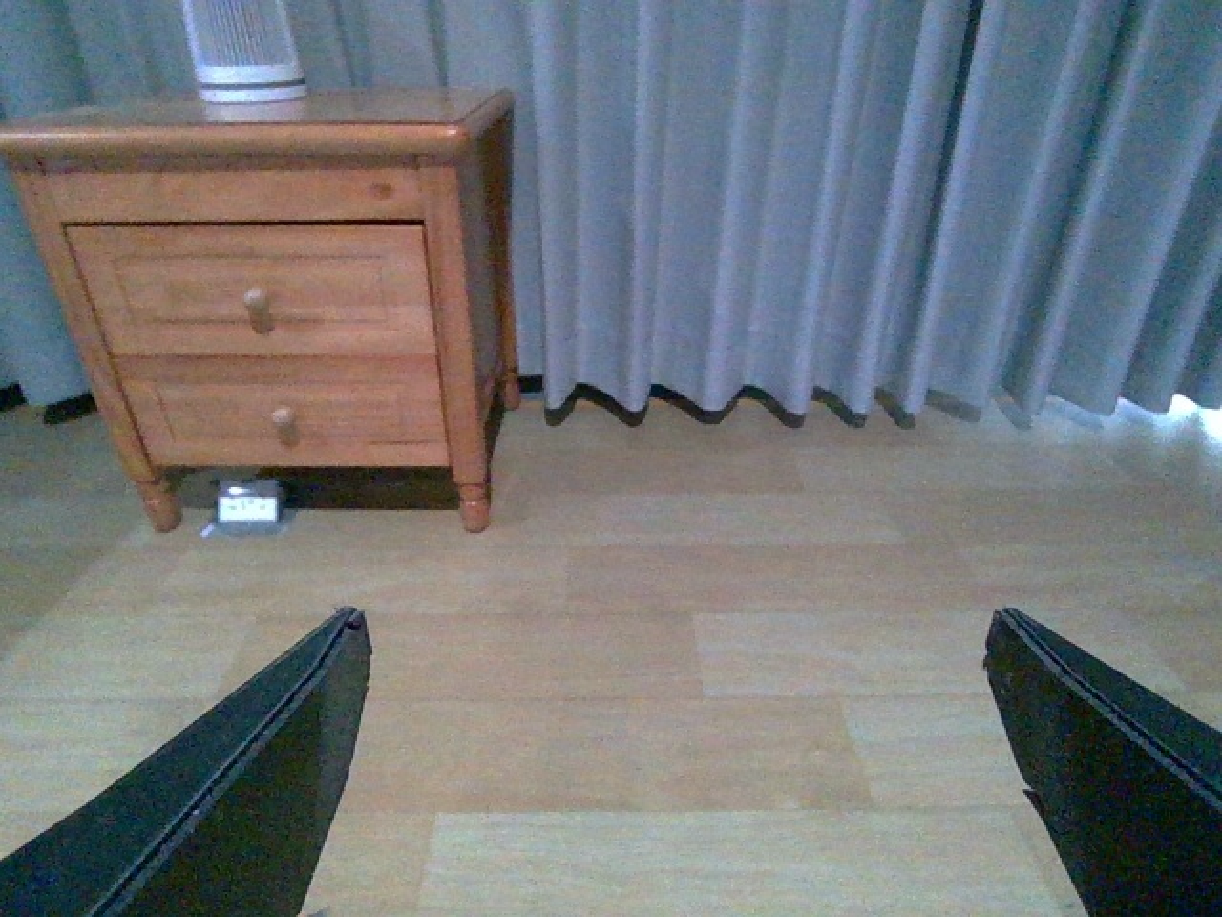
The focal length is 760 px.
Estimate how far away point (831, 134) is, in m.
0.957
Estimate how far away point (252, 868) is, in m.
0.075
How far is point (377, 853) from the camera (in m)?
0.631
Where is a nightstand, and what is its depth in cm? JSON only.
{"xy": [281, 272], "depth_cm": 80.1}
